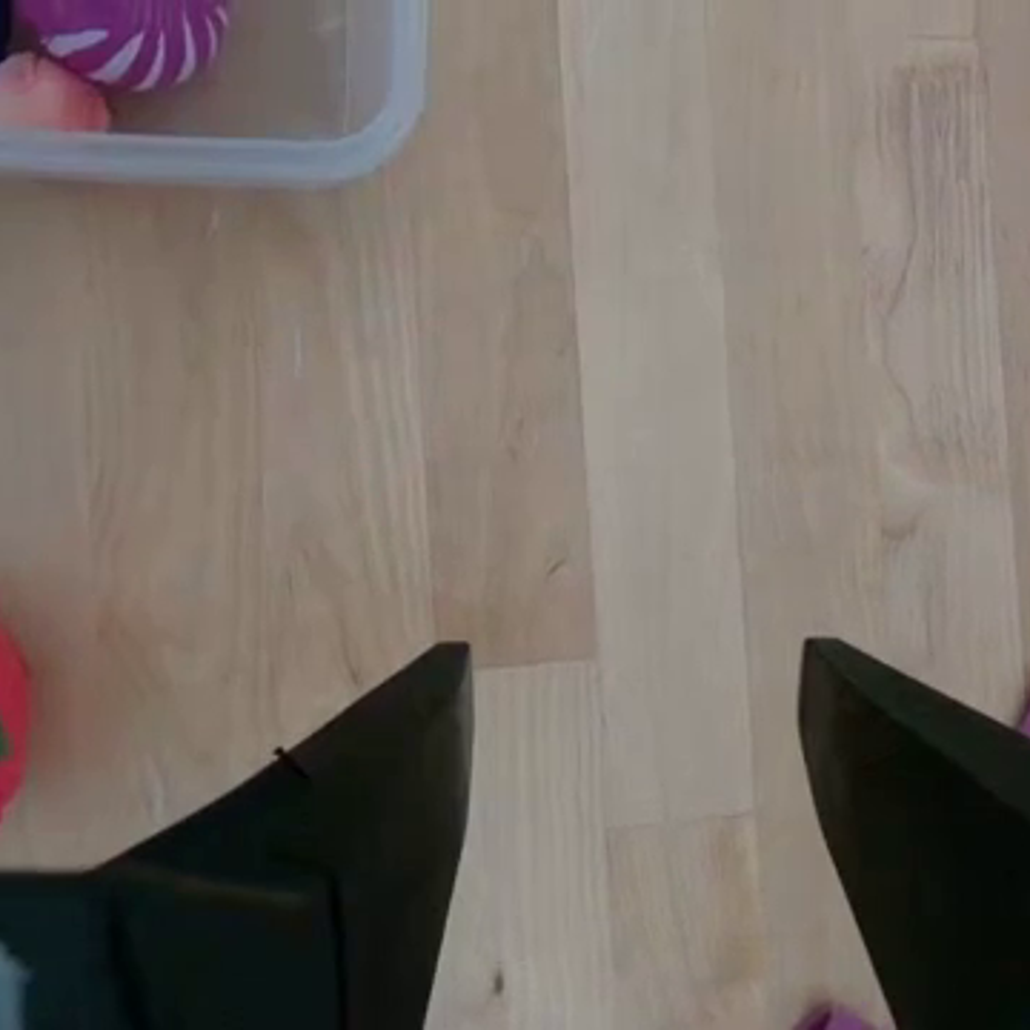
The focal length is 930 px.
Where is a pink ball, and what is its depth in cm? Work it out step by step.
Location: (135, 44)
Opposite edges: (44, 45), (218, 45)
Apparent size = 218 - 44 = 174 px
Real size ~ 4.1 cm
Depth = focal length * real size / apparent size = 930 * 4.1 / 174 = 21.9 cm
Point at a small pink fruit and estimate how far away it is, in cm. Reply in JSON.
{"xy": [35, 95], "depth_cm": 22.2}
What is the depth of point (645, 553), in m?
0.280
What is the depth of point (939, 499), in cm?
29.5
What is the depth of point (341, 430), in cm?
26.7
